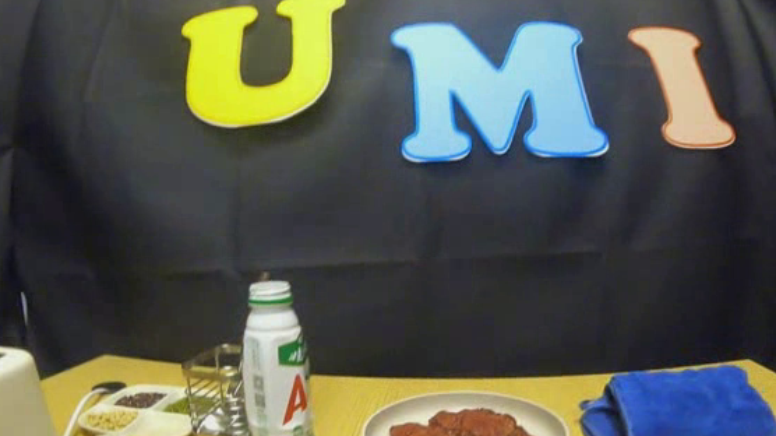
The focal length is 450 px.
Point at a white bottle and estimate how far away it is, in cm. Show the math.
Pixel: (277, 380)
Opposite edges: (241, 380), (309, 373)
Span in the image = sqrt((309 - 241)^2 + (380 - 373)^2) = 68 px
Physical span: about 6.2 cm
Depth = focal length * physical span / span in the image = 450 * 6.2 / 68 = 41.0 cm
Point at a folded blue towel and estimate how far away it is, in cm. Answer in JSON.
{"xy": [680, 422], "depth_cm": 29.7}
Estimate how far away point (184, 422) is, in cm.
46.9
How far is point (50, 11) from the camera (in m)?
0.710
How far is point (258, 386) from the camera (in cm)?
38.3
